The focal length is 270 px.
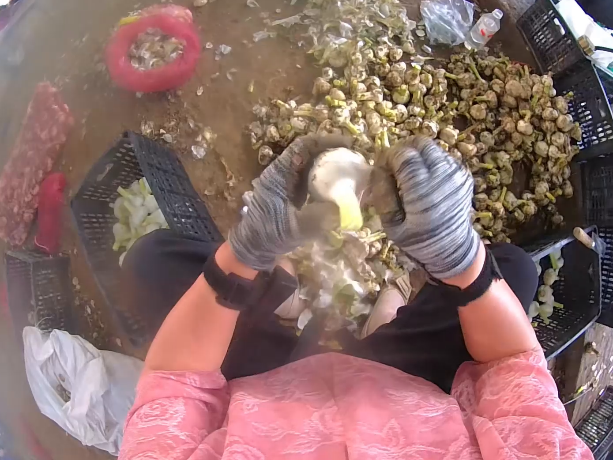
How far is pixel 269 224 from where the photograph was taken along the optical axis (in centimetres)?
21.8

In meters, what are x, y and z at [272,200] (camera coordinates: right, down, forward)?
(-0.027, -0.023, 0.218)

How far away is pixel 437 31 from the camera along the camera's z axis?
0.625 meters

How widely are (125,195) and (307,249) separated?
49.0cm

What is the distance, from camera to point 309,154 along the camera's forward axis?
222mm

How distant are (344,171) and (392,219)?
0.180 feet

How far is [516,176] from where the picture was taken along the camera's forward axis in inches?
26.19

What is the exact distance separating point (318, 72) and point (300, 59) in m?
0.076

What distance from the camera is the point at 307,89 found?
0.673 metres

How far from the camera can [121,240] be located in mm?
593

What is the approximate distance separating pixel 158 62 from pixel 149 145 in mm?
340

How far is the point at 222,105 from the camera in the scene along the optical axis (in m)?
0.691

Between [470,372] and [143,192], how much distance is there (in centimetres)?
82.0

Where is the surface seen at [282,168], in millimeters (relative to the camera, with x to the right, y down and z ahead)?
(-20, -50, 218)

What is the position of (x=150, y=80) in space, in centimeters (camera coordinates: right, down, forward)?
(-50.5, -47.0, 66.4)

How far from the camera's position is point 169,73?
0.649 metres

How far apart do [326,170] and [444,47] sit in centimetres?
84.1

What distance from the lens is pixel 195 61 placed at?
65.3 cm
